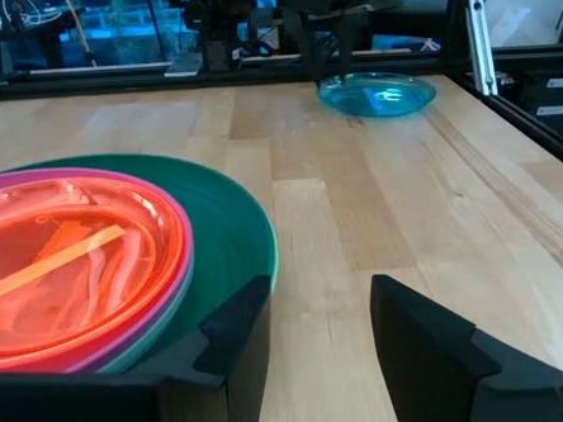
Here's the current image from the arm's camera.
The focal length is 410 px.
Taking depth into account, the teal plate seen at [377, 95] and the translucent orange plate seen at [32, 279] are 462 mm apart.
Measured in 3D, the distance from the spot at [375, 373] to the spot at [0, 175] is 270 mm.
Relative to the camera, the translucent orange plate seen at [32, 279] sits at a depth of 222 mm.
